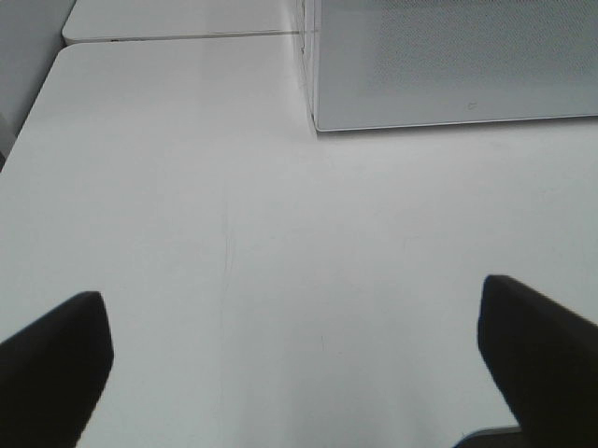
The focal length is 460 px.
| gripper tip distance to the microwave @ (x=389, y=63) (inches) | 15.8 |
